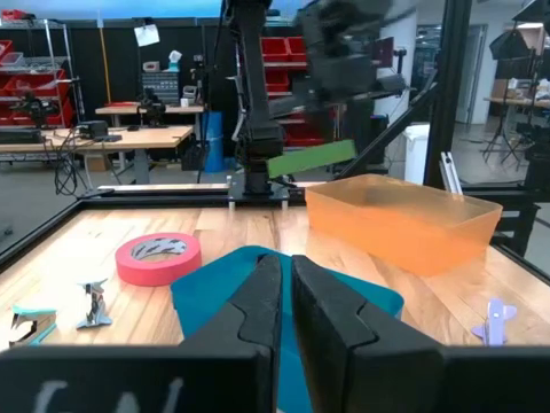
Query: the point at (126, 135) further from lens than the point at (345, 271)
Result: Yes
Query: How big is the depth gap between the point at (32, 45) and the point at (526, 391)?
Result: From the camera, the point at (32, 45) is more distant than the point at (526, 391) by 3.980 metres.
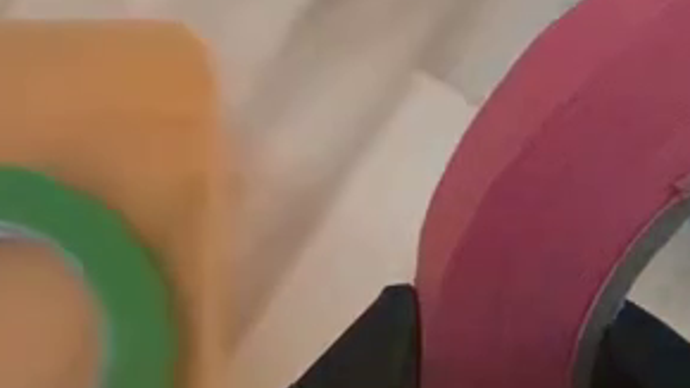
Query: the point at (143, 36) further from lens than the point at (579, 334)
Result: Yes
Query: How big is the depth gap between the point at (222, 258) and the point at (619, 41)?
Result: From the camera, the point at (222, 258) is more distant than the point at (619, 41) by 0.208 metres.
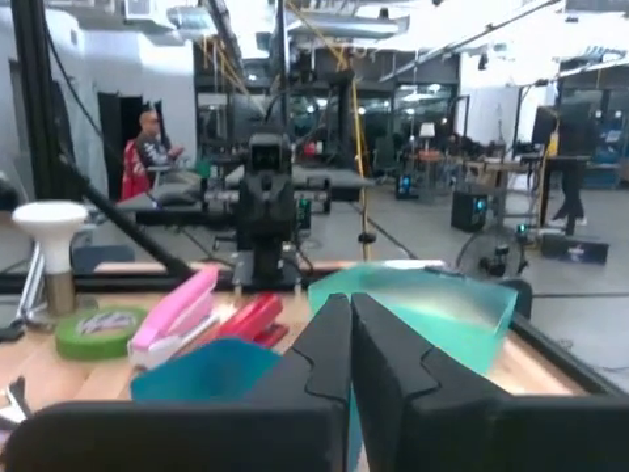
Query: the point at (378, 354) further from lens than the point at (429, 226)
Result: No
Query: How big is the depth gap between the point at (616, 241) and the point at (148, 281)?
Result: From the camera, the point at (616, 241) is more distant than the point at (148, 281) by 3.719 metres.
